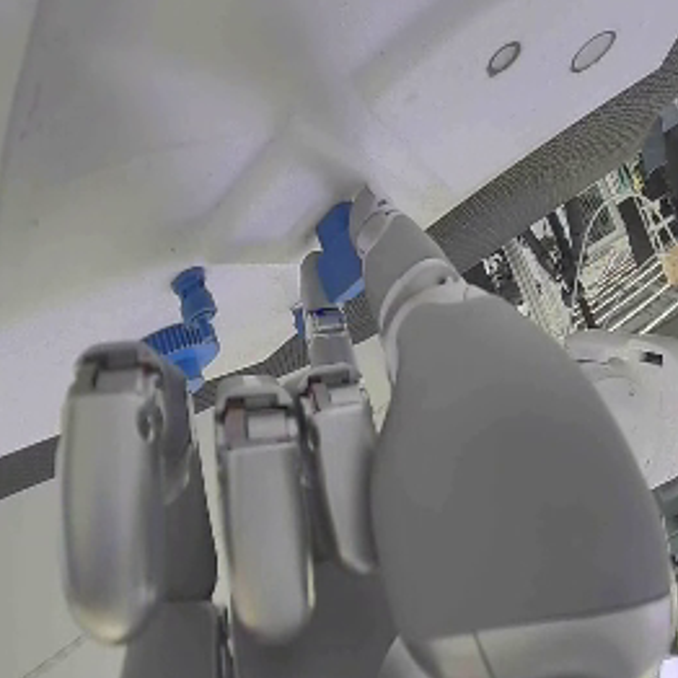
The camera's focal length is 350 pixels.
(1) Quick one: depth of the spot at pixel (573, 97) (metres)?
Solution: About 0.127 metres.
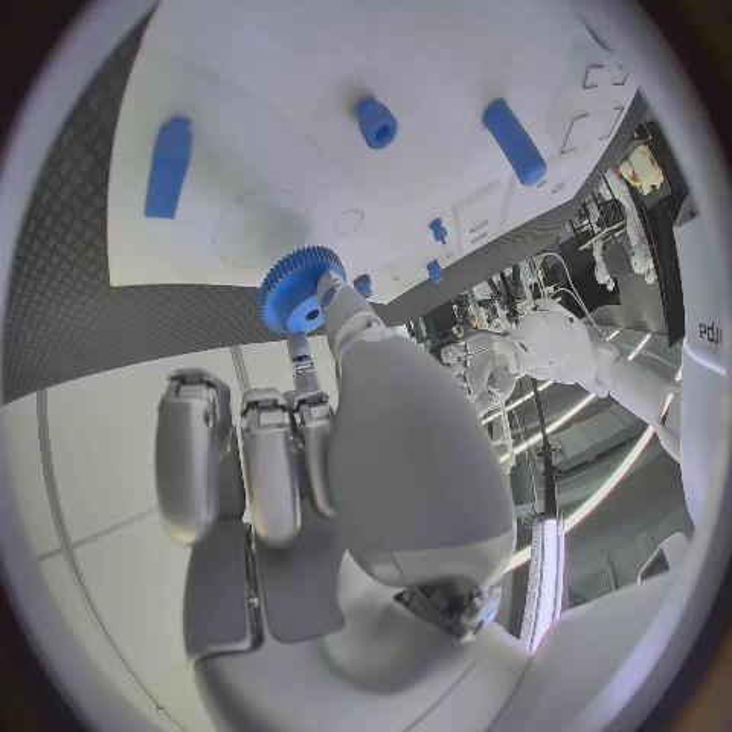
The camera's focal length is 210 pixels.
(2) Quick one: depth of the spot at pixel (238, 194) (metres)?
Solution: About 0.081 metres.
